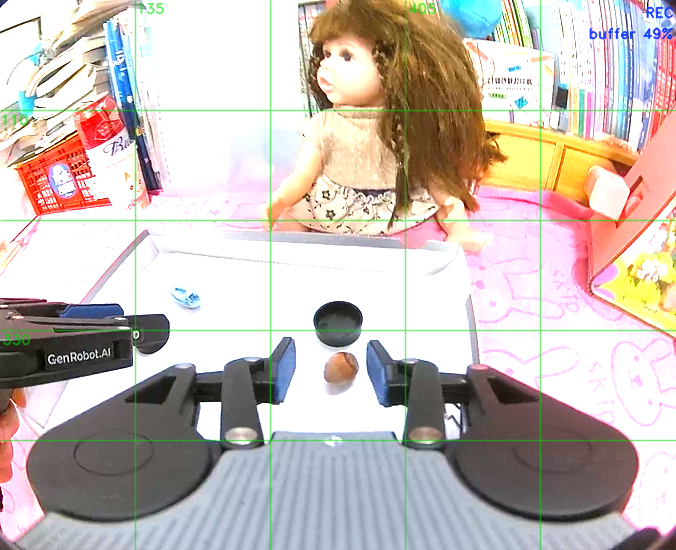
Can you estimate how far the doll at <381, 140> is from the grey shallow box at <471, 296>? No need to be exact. About 6 in.
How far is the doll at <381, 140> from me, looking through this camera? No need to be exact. About 10 in.
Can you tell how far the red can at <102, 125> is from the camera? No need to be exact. About 11 in.
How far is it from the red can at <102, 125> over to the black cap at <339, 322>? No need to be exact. About 15 in.
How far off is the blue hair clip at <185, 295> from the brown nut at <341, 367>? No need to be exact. About 6 in.
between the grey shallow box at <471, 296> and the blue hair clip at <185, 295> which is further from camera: The blue hair clip.
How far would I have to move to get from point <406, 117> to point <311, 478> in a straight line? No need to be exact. About 10 in.
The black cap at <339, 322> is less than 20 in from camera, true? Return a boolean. True
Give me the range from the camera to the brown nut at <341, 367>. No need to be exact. About 7 in.
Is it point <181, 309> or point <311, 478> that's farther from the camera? Point <181, 309>.
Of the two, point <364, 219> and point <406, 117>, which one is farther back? Point <364, 219>.
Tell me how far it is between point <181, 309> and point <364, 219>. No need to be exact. About 8 in.
